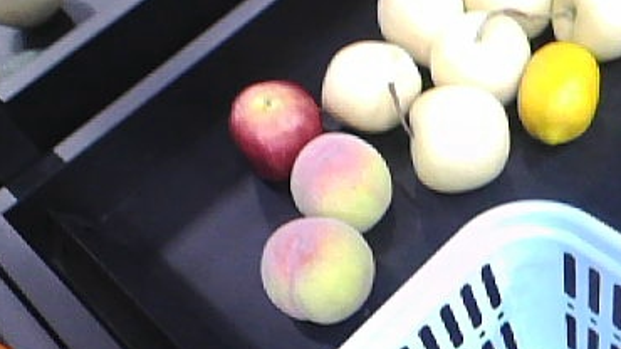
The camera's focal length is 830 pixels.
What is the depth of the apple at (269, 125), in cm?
66.2
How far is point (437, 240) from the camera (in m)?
0.630
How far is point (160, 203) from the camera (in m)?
0.711
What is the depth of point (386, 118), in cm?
65.5
